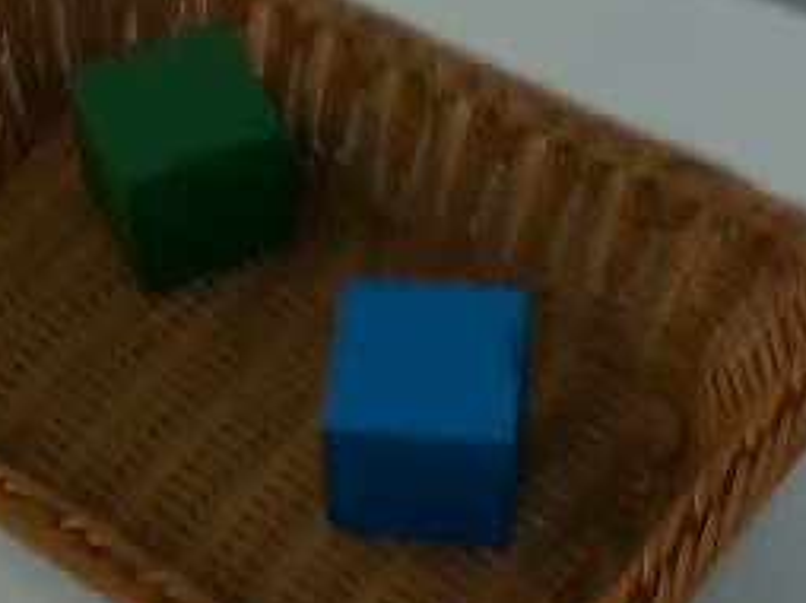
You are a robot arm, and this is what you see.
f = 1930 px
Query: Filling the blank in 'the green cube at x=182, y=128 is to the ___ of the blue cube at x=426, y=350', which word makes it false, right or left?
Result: right
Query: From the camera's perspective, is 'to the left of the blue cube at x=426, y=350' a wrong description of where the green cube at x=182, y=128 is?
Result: no
